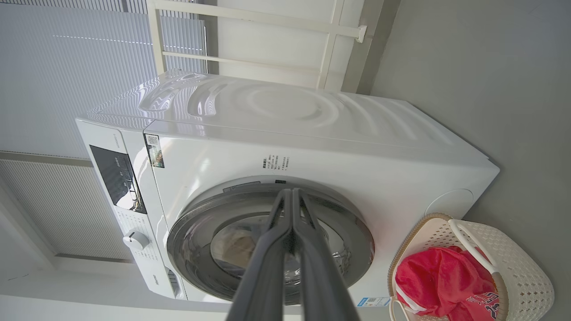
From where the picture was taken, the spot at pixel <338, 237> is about 48.4 centimetres away.
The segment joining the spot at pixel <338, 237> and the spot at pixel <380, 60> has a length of 99.0 centimetres.
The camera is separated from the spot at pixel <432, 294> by 48.1 centimetres.
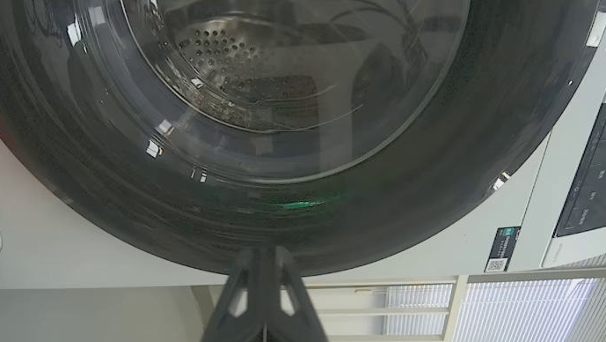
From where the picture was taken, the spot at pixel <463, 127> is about 38.1 centimetres away.
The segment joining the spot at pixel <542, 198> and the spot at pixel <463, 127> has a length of 15.2 centimetres.
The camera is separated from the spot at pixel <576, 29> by 32.4 centimetres.
